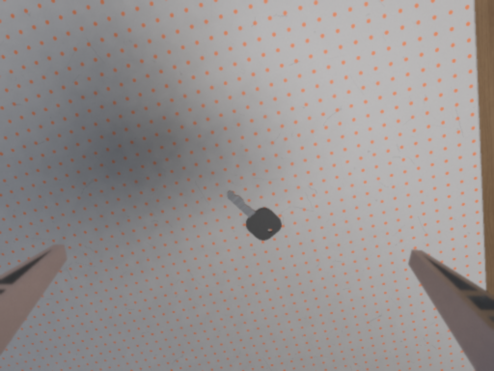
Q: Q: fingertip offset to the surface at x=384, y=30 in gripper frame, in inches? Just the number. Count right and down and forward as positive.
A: +3.7, -2.5, +6.5
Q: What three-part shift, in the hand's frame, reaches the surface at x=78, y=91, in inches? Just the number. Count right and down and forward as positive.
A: -4.6, -0.9, +6.8
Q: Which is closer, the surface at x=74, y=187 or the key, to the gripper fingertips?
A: key
